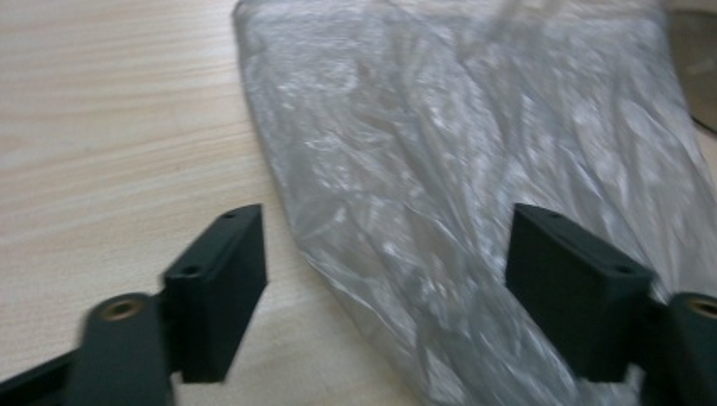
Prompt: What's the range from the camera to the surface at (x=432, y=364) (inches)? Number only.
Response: 5.0

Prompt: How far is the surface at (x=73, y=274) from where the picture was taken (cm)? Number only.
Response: 13.1

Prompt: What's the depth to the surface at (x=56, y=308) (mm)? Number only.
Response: 124

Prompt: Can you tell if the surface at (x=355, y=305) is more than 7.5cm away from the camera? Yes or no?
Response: Yes

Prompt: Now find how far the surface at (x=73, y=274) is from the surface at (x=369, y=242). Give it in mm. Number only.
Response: 109

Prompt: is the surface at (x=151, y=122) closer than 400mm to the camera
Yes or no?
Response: Yes

